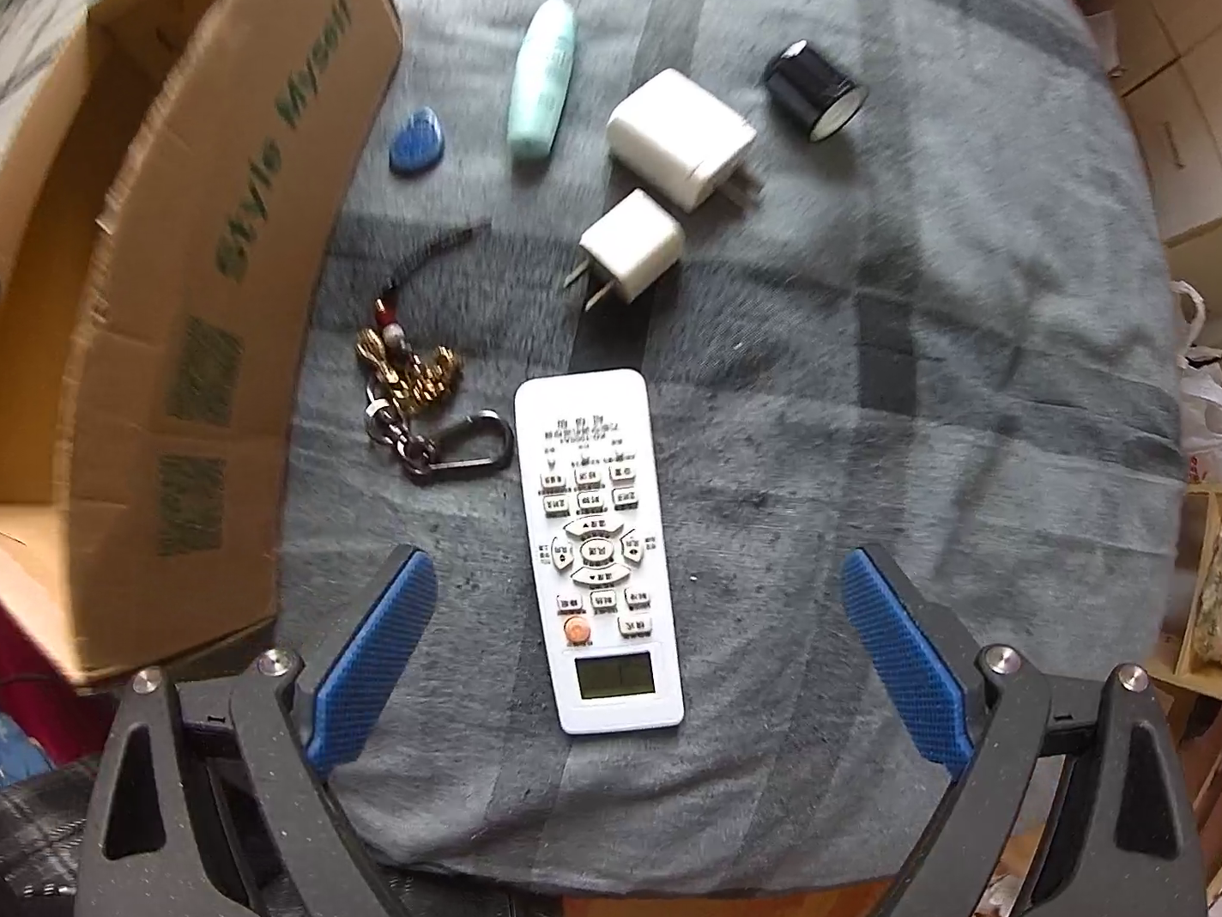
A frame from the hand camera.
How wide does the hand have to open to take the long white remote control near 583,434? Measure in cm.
Best guess: 4.6 centimeters.

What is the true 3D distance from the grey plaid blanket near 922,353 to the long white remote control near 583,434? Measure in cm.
That's roughly 14.4 centimeters.

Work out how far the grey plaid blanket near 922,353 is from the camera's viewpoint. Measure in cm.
Estimated at 20.3 centimeters.

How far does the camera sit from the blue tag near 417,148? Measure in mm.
Estimated at 202 millimeters.

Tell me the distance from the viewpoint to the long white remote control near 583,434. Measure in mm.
Around 180 millimeters.

